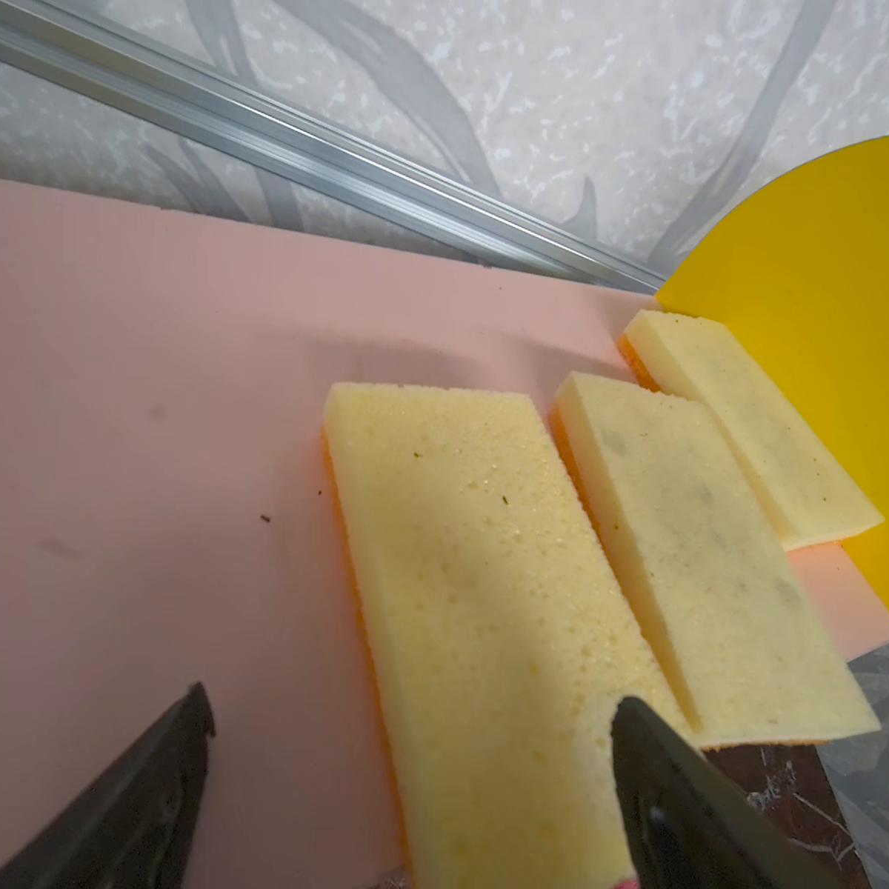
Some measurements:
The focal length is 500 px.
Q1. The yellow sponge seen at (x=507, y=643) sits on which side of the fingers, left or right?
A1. That's right.

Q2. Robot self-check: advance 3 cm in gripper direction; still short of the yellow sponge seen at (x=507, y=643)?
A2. no

